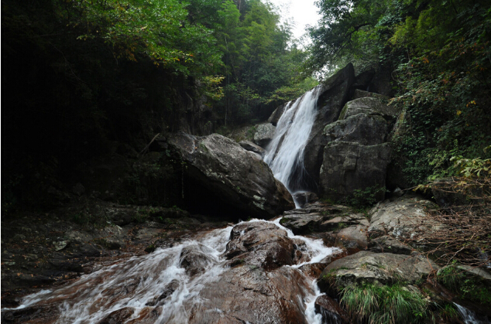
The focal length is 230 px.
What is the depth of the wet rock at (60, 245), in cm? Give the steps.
Edges: (53, 245), (67, 243)
Actual size ≈ 33.0 cm
Size in pixels = √((67 - 53)² + (245 - 243)²) = 14 px
Distance = focal length · actual size / size in pixels = 230 · 33.0 / 14 = 542.1 cm
